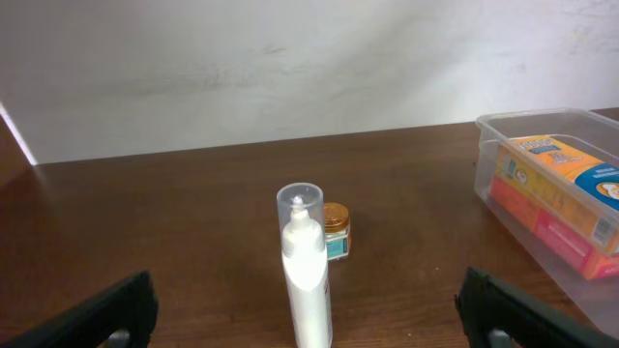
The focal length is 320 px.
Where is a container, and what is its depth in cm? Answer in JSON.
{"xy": [568, 247], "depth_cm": 27.0}
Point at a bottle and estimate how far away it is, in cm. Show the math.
Pixel: (300, 196)
Opposite edges: (283, 267), (327, 264)
Size in the image = sqrt((327 - 283)^2 + (267 - 264)^2) = 44 px
Real size ≈ 2.8 cm
Depth = focal length * real size / size in the image = 320 * 2.8 / 44 = 20.4 cm
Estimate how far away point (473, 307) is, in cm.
8.8
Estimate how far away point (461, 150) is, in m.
0.526
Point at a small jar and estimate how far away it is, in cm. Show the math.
Pixel: (336, 212)
Opposite edges: (335, 203), (339, 258)
Size in the image = sqrt((339 - 335)^2 + (258 - 203)^2) = 55 px
Real size ≈ 5.9 cm
Depth = focal length * real size / size in the image = 320 * 5.9 / 55 = 34.3 cm
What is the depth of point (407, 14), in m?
0.533
